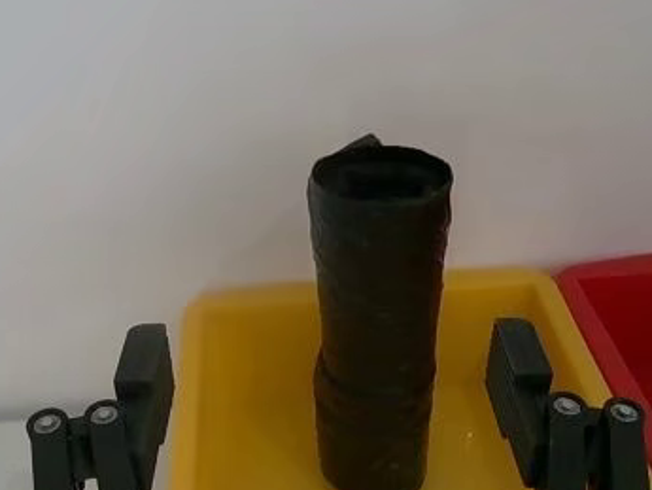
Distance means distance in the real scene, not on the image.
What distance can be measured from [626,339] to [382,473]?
0.159 meters

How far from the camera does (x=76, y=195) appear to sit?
340 millimetres

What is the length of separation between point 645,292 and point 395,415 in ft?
0.516

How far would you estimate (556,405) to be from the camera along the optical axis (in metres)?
0.151

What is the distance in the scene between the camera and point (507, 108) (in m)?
0.327

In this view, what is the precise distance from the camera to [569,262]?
1.266ft

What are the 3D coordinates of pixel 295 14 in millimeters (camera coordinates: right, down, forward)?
(-12, -91, 297)

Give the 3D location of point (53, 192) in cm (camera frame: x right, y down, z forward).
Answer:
(-12.4, -2.4, 33.7)

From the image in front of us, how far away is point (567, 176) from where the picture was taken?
35.1 centimetres

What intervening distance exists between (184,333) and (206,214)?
60 mm

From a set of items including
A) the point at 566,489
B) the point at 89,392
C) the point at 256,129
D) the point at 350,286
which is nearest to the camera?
the point at 566,489

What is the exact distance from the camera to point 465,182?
1.153ft

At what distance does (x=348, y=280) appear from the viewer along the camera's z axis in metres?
0.267

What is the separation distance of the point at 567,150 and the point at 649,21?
0.062 metres

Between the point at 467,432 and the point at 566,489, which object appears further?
the point at 467,432

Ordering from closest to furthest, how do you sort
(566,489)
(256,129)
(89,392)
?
1. (566,489)
2. (256,129)
3. (89,392)

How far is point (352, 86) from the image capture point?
317 millimetres

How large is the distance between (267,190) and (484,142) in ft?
0.331

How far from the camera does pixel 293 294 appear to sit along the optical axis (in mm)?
380

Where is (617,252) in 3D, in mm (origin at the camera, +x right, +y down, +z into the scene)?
(149, 4, 385)

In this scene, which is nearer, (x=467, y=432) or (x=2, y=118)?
(x=2, y=118)

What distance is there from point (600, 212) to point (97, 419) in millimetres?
287

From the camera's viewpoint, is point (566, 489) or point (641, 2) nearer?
point (566, 489)
